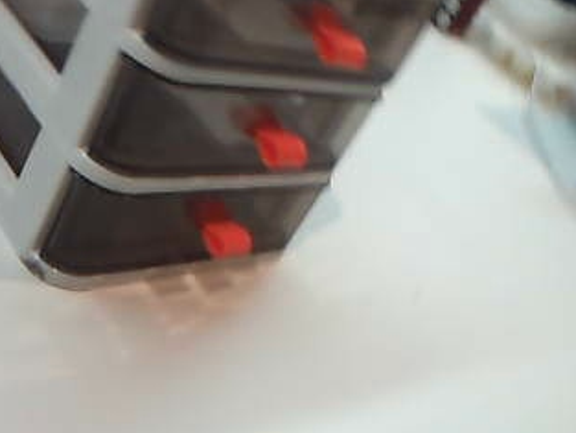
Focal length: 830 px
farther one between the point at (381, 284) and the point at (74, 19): point at (381, 284)
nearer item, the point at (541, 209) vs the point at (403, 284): point at (403, 284)
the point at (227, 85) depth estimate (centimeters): 31.2
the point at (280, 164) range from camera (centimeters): 33.9
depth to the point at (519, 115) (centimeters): 82.8
